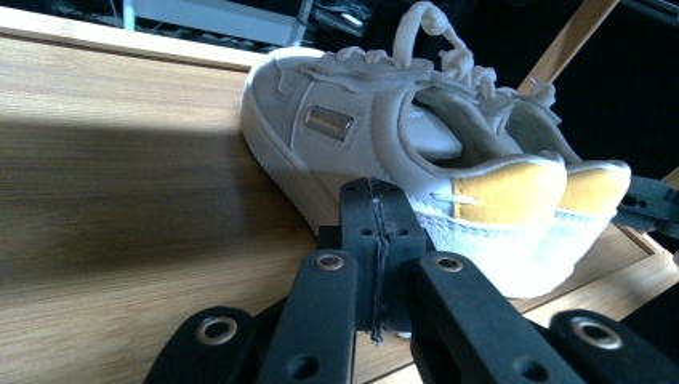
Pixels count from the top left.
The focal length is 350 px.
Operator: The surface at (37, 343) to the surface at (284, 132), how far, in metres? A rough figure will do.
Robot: 0.10
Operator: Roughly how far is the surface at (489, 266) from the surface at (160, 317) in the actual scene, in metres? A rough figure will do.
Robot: 0.10
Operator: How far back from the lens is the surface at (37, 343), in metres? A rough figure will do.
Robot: 0.08
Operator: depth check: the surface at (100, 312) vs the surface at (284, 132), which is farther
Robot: surface at (284, 132)
